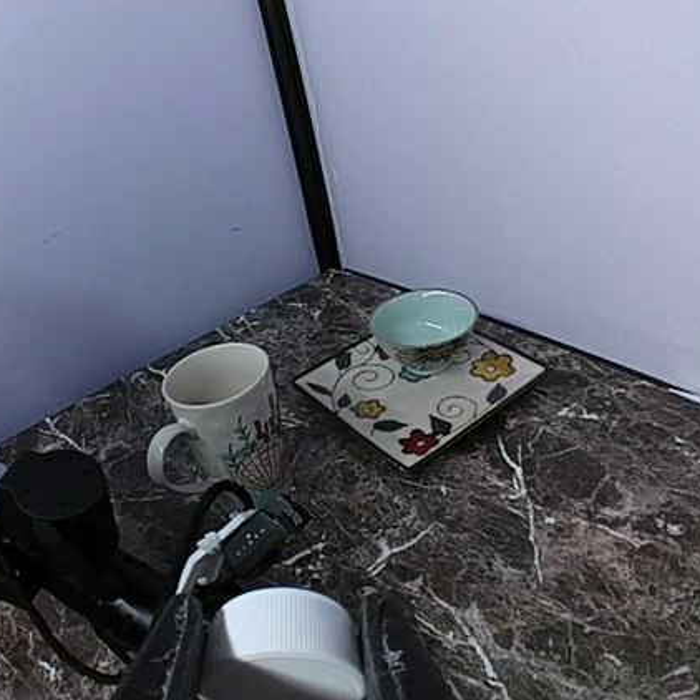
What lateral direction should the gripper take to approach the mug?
Left

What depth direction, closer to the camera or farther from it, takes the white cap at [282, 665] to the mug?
Farther

